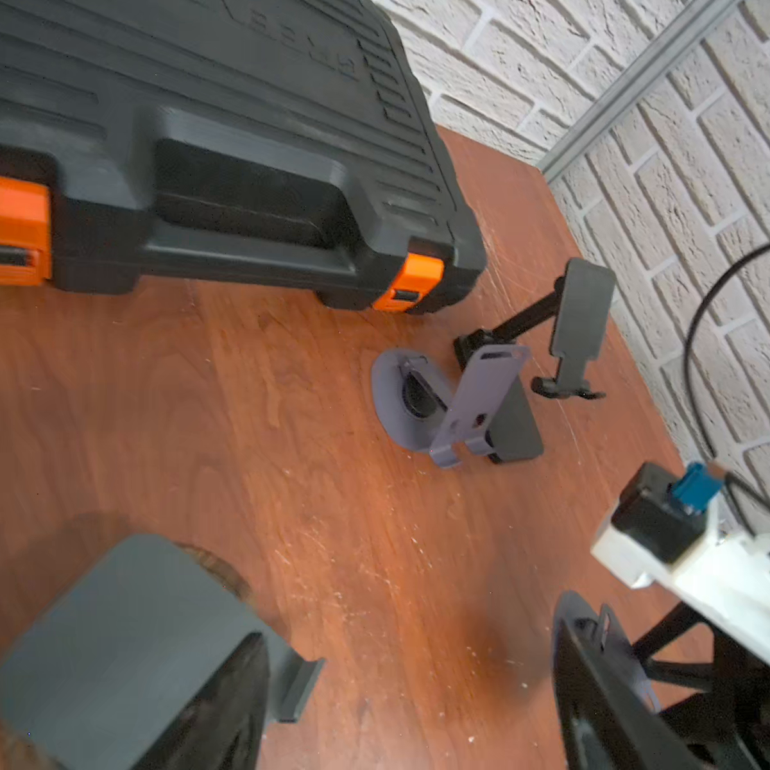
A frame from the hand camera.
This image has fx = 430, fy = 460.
- how do i move the hand so it points straight at the black stand seen at x=577, y=303, left/right and up/down
(Unit: millimetres)
- Right 120 millimetres, then up 1 millimetre
- Please find the distance between the grey stand seen at x=406, y=380 and the gripper's fingertips. (Unit: millimetres)
- 248 millimetres
- How far ahead of the fingertips is the black stand seen at x=577, y=303, measured along the gripper's pointing direction? (Unit: millimetres)
- 254 millimetres
